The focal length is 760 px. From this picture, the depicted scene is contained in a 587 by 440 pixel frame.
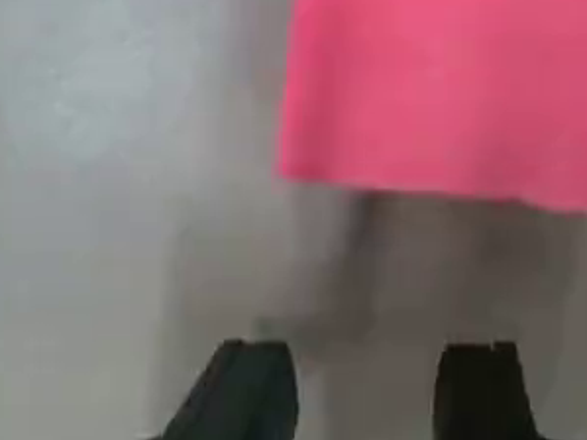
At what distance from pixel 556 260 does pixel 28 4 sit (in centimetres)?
13.6

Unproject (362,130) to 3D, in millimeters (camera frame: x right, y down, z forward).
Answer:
(11, -14, 121)

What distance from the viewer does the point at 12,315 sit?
0.628 feet

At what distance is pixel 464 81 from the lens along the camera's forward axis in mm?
118

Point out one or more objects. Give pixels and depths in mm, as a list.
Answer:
- red cube [483,8]: 116 mm

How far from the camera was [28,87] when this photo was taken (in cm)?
17.9

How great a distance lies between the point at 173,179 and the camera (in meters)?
0.182

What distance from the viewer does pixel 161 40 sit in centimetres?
17.5

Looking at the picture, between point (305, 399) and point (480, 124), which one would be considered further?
point (305, 399)

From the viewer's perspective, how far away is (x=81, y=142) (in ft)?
0.595

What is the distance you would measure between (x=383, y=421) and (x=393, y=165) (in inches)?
3.66

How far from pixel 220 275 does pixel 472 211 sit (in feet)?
0.203

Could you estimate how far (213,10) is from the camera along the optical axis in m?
0.173

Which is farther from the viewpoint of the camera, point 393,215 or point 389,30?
point 393,215

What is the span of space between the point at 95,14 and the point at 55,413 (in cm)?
9.4

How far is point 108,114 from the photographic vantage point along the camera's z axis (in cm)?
18.0

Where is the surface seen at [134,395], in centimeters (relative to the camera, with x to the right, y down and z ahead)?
(-3.7, 4.1, 19.5)
